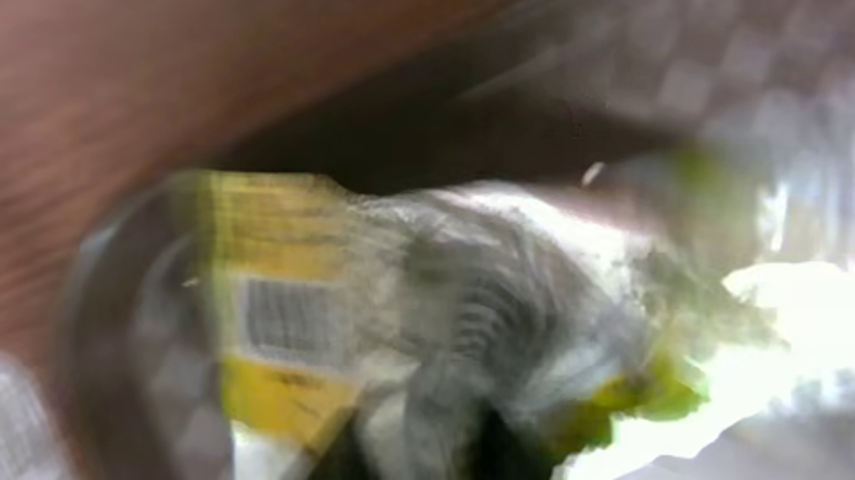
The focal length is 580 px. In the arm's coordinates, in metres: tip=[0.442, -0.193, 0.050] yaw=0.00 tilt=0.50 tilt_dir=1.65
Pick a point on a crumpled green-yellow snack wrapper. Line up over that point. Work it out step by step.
Crumpled green-yellow snack wrapper: pixel (624, 406)
Going straight down, the gripper lands at: (420, 436)
Gap right in the image ≈ 0.041 m
Gap up in the image ≈ -0.001 m
Image right, in the arm's axes = (cos(yaw), sin(yaw)) = (cos(0.00), sin(0.00)) = (1.000, 0.000)
Image up, in the arm's axes = (-sin(yaw), cos(yaw)) = (0.000, 1.000)
Move = gap right · image right + gap up · image up = 0.041 · (1.000, 0.000) + (-0.001) · (0.000, 1.000) = (0.041, -0.001) m
New position = tip + move = (0.442, -0.193) + (0.041, -0.001) = (0.483, -0.194) m
Length of the move = √(0.041² + (-0.001)²) = 0.041 m
Already lined up (within 0.02 m)? 0.041 ≥ 0.02, so no
